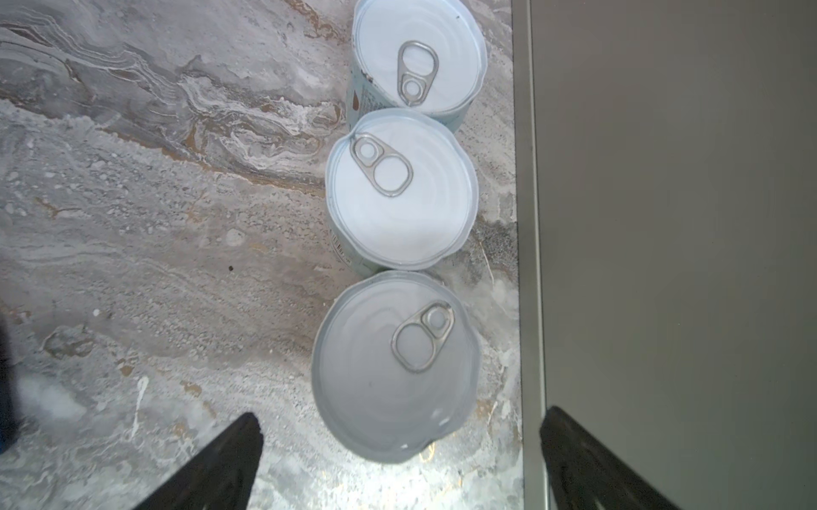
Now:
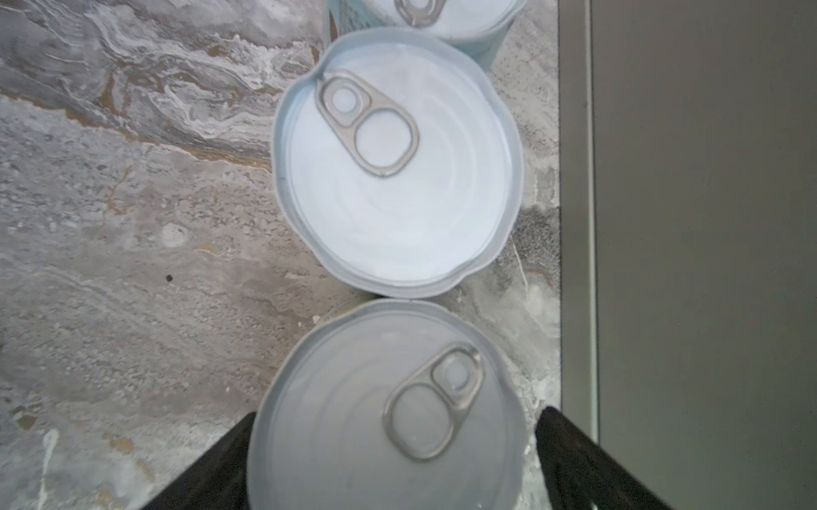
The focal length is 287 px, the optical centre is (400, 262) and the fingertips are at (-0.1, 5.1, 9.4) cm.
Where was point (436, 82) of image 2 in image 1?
[423, 139]
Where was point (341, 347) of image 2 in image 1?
[364, 301]
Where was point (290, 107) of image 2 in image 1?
[335, 154]
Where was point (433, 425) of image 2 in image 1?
[423, 350]
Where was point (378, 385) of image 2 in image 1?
[388, 324]
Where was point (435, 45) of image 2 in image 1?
[422, 118]
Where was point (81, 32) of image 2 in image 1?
[174, 95]
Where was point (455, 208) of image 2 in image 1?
[435, 216]
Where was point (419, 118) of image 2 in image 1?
[413, 161]
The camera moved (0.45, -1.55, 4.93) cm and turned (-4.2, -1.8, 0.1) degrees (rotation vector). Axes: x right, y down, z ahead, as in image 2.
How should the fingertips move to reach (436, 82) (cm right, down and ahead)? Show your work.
Same point in image 1: (423, 139)
Lens distortion: small
With the camera's turn undone = (423, 139) rotated by (4.2, 1.8, -0.1) degrees = (433, 113)
Parallax in y = 113 - 82 = 31 px
Pixels from centre = 113 - 262 = -149 px
Depth = (focal length * move down - pixels from centre * move ahead) / parallax = (287 * (-1.55) - (-149) * 4.93) / 31 = (-444.85 - (-734.57)) / 31 = 289.72 / 31 = 9.3 cm
Right of the camera ≈ 1.2 cm
Down from the camera ≈ -5.5 cm
Offset = (right, down, depth) - fingertips = (1.2, -5.5, 9.3) - (-0.1, 5.1, 9.4) = (1.3, -10.6, -0.1) cm
Between the fingers? no
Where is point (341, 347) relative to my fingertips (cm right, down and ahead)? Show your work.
Same point in image 1: (364, 301)
Lens distortion: small
With the camera's turn undone = (364, 301) rotated by (4.2, 1.8, -0.1) degrees = (373, 280)
Parallax in y = 280 - 347 = -67 px
Pixels from centre = 280 - 262 = 18 px
Depth = (focal length * move down - pixels from centre * move ahead) / parallax = (287 * (-1.55) - 18 * 4.93) / (-67) = (-444.85 - 88.74) / (-67) = -533.59 / (-67) = 8.0 cm
Right of the camera ≈ -1.6 cm
Down from the camera ≈ 2.2 cm
Offset = (right, down, depth) - fingertips = (-1.6, 2.2, 8.0) - (-0.1, 5.1, 9.4) = (-1.5, -2.9, -1.4) cm
Between the fingers? no
